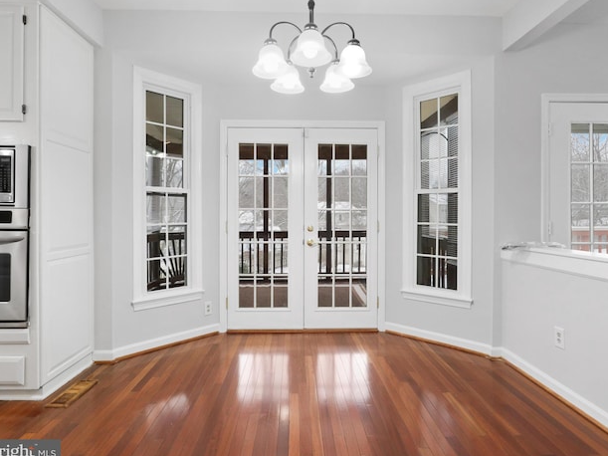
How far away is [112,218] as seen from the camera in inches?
133

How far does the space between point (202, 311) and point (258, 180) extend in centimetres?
145

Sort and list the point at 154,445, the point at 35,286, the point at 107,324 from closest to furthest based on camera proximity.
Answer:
the point at 154,445 < the point at 35,286 < the point at 107,324

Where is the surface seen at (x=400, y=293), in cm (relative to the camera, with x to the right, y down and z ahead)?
(99, 67, 412)

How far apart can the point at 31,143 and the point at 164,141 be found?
130 cm

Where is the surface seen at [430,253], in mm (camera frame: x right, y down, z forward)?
(1255, 252, 3974)

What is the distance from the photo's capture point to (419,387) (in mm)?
2833

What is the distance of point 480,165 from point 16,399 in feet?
13.0

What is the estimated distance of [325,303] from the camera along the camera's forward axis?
4267mm

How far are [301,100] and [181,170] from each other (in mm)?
1421

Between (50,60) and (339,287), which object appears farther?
(339,287)

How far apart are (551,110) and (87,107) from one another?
12.9ft

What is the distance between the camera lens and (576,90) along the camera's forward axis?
3508mm

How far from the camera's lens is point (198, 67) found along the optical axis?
12.2 feet

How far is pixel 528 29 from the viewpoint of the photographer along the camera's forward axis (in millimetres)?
3142

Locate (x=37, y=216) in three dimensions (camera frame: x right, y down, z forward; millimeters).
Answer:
(-1773, -76, 2641)

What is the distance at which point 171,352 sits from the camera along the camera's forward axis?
140 inches

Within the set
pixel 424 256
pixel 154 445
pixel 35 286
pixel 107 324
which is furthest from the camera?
pixel 424 256

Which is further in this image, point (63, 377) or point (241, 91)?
point (241, 91)

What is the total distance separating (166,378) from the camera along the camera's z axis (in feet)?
9.83

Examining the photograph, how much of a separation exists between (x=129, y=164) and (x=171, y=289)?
123cm

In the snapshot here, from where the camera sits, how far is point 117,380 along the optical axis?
2.97 m

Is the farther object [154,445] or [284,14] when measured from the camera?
[284,14]
